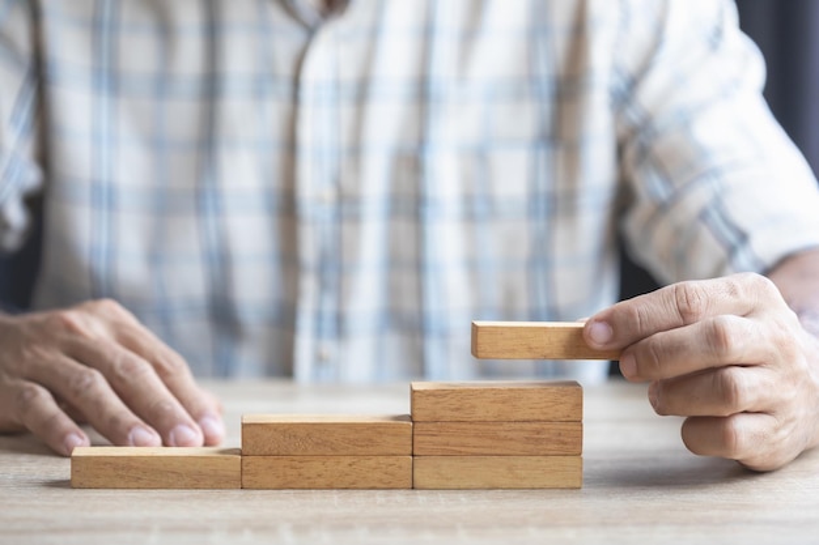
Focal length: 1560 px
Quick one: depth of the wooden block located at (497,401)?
67.6 centimeters.
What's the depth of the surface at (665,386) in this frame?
69.6 centimeters.
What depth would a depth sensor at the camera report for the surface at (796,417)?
71.3 centimeters.
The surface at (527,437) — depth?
68.1 centimeters.
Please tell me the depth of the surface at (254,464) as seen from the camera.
67.6 centimeters.
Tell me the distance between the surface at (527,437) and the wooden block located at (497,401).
2.1 centimeters.
